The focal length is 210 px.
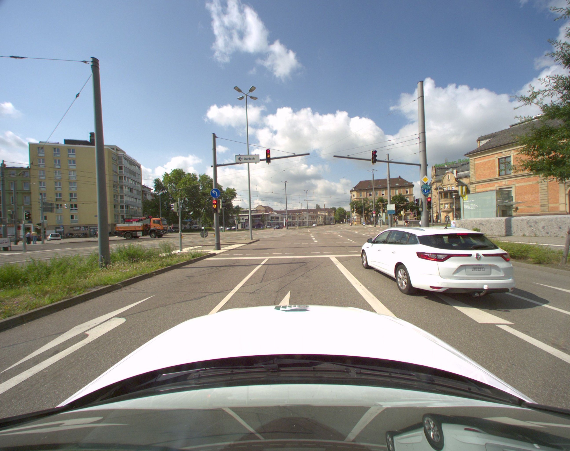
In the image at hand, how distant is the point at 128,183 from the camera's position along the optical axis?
62302 mm

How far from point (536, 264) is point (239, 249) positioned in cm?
1308

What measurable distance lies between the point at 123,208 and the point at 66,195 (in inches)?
451

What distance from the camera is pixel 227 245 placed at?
54.4 feet

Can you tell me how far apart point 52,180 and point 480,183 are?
8778 cm

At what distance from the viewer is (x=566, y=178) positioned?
6582 mm

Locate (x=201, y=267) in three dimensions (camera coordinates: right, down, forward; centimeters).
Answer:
(-321, 156, 787)

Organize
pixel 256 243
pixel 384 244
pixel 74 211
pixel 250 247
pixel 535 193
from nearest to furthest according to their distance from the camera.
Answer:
pixel 384 244 → pixel 250 247 → pixel 256 243 → pixel 535 193 → pixel 74 211

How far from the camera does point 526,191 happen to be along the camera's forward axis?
88.4ft

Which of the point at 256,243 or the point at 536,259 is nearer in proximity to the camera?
the point at 536,259

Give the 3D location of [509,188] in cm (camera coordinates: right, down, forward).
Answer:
(2949, -466, 2858)

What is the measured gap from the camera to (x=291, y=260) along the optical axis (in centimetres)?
905

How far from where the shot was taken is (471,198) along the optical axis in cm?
2480

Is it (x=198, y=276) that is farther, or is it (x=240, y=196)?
(x=240, y=196)

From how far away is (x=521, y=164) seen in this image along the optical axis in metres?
7.44

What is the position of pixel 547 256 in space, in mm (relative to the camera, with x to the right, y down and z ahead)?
(8405, 1026, 6936)

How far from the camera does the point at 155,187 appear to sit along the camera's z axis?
6549 centimetres

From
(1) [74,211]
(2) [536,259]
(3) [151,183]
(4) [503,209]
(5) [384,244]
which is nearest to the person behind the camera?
(5) [384,244]

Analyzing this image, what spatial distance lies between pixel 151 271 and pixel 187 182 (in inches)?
2407

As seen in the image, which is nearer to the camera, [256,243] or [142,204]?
[256,243]

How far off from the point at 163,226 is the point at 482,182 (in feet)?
166

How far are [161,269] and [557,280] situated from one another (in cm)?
1120

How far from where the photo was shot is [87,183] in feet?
175
